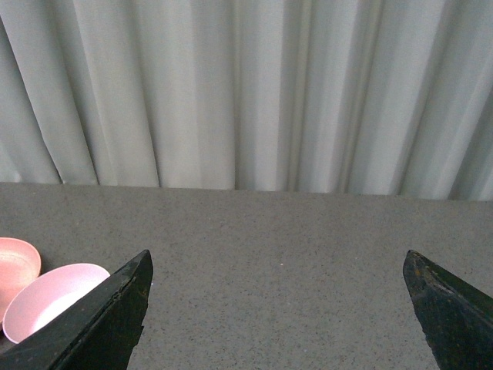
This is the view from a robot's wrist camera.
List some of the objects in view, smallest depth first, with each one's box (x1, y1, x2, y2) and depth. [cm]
pink bowl: [3, 264, 109, 343], 41.6 cm
pink bowl: [0, 237, 41, 328], 49.1 cm

